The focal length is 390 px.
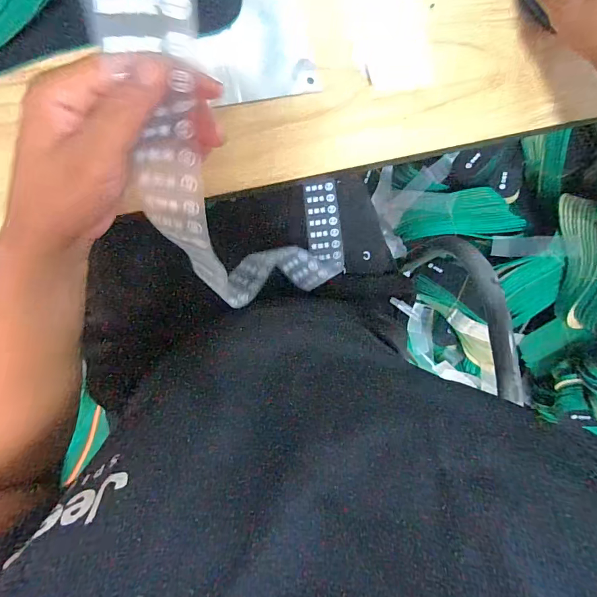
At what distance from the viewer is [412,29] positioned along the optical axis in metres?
0.298

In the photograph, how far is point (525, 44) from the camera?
1.014 ft

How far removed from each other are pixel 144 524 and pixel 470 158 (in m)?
0.837

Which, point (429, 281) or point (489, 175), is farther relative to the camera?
point (429, 281)

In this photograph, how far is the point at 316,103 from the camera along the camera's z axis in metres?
0.293

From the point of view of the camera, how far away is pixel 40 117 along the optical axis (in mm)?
176

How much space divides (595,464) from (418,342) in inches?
31.43

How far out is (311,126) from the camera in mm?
296

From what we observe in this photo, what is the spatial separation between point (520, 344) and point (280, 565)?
31.24 inches

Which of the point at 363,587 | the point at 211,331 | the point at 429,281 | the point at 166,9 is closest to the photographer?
the point at 166,9

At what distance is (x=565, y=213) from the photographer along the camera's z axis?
746mm

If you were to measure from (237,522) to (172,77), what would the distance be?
0.298 m

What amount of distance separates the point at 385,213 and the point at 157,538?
82.4cm

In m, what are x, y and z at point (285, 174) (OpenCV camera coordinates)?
(-0.010, -0.102, 0.300)

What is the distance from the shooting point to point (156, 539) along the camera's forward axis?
0.285m

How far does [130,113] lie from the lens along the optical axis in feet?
0.581

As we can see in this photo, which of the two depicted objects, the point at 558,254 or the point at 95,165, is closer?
the point at 95,165

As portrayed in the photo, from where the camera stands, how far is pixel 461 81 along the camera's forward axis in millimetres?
307

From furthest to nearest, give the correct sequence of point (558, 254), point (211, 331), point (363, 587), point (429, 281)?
1. point (429, 281)
2. point (558, 254)
3. point (211, 331)
4. point (363, 587)

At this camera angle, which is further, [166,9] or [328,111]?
[328,111]

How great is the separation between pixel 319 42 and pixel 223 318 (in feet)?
0.838

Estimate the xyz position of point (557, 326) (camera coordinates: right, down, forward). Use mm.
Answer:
(536, 48, 812)

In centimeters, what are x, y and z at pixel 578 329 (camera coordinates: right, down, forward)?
(54.5, 5.0, 76.5)
